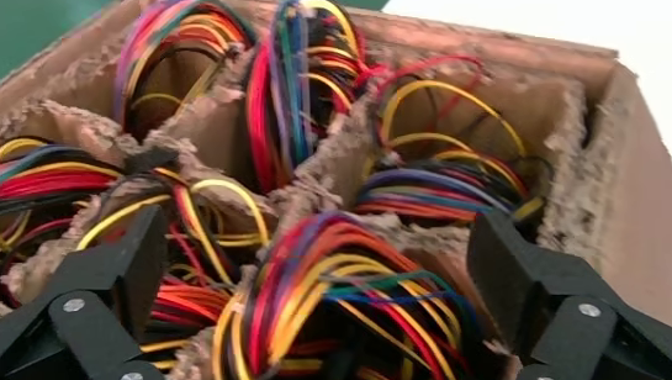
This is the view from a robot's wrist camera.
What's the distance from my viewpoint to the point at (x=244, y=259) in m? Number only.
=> 0.214
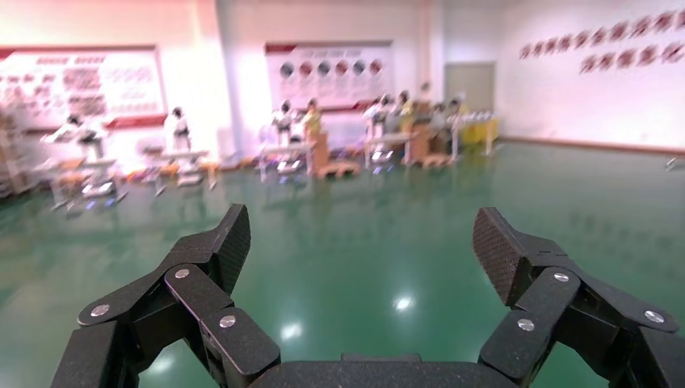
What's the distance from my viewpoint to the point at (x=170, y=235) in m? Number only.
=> 4.775
